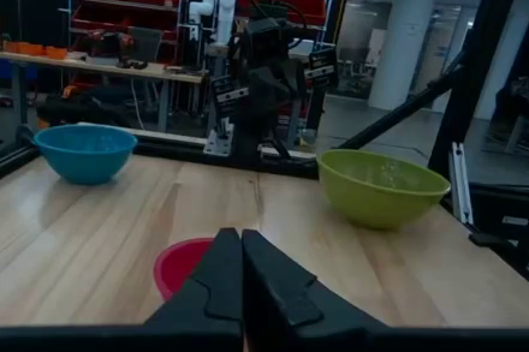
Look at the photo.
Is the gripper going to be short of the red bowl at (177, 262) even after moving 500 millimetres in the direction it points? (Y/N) N
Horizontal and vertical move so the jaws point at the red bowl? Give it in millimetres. left 44 millimetres, down 135 millimetres
